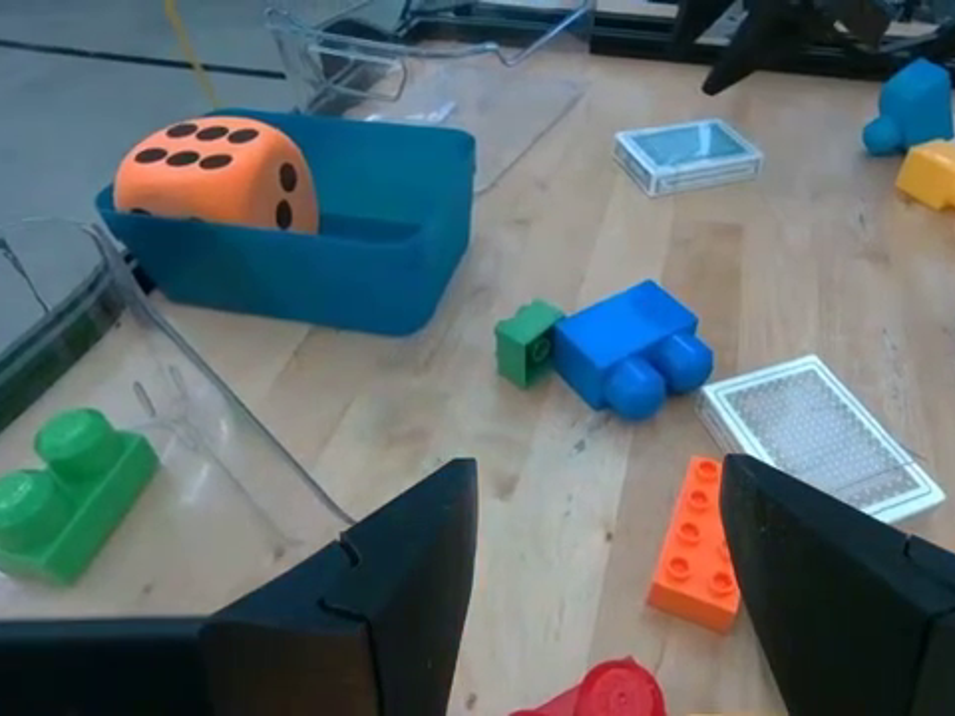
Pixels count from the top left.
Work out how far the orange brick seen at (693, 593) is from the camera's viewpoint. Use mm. 234 millimeters
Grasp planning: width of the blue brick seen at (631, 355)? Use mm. 71 millimeters
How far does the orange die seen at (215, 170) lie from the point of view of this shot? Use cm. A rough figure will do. 33 centimeters
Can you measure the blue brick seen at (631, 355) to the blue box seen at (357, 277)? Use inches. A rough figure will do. 6 inches
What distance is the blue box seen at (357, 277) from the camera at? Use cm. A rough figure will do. 33 centimeters
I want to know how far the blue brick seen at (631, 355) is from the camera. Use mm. 307 millimeters
